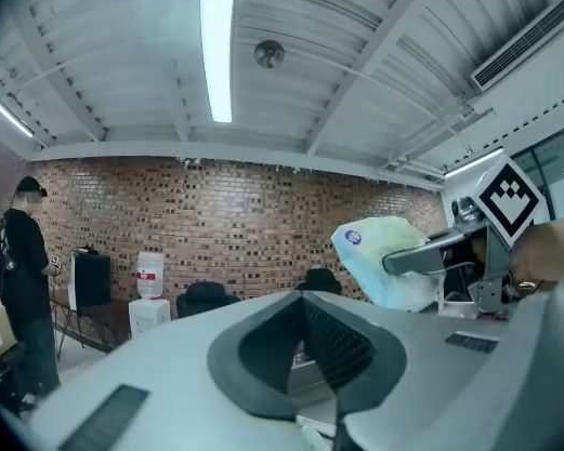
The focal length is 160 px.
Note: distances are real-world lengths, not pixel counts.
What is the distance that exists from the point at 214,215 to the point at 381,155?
3823mm

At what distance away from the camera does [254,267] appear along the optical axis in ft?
7.986

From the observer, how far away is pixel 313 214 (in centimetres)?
275.4

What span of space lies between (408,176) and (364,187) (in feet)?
5.830

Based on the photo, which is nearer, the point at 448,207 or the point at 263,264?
the point at 263,264

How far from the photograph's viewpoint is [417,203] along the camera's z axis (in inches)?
133.25

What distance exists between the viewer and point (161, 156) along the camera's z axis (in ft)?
8.128

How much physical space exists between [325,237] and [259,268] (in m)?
1.191

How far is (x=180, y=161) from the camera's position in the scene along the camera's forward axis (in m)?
2.527

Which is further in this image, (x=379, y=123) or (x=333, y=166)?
(x=333, y=166)

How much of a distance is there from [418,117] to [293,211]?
293.6 cm

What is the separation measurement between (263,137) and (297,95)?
1.101m

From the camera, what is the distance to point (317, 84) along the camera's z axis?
69.53 inches

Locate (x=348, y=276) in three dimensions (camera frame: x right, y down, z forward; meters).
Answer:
(1.121, 0.908, 2.652)

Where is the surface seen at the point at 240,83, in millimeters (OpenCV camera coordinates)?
(-647, -1958, 1787)

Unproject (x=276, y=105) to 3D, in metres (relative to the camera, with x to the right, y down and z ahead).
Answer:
(-0.134, -1.887, 2.177)

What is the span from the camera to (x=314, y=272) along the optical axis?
7.801ft

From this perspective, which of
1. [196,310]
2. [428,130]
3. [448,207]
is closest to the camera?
[196,310]

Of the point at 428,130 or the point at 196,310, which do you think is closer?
the point at 196,310

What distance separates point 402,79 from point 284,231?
9.780 feet

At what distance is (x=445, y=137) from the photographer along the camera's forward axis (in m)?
2.014

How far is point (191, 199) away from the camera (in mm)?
2454

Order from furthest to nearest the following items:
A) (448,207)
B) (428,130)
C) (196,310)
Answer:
(448,207) > (428,130) > (196,310)
